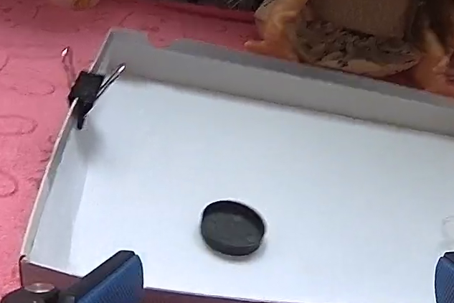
### If the black round lid at pixel column 233, row 227 is dragged toward the black binder clip at pixel column 86, row 92, which side of the black round lid at pixel column 233, row 227 trails, right or left?
(a) right (b) left
a

### Which side of the black binder clip at pixel column 86, row 92, right or left in the camera view, faces away from the black round lid at pixel column 233, row 227?
(a) left (b) right
a

### Pulling a blind down over this picture from the top, which disappears first: the black round lid at pixel column 233, row 227 or the black binder clip at pixel column 86, row 92?
(a) the black binder clip (b) the black round lid
a

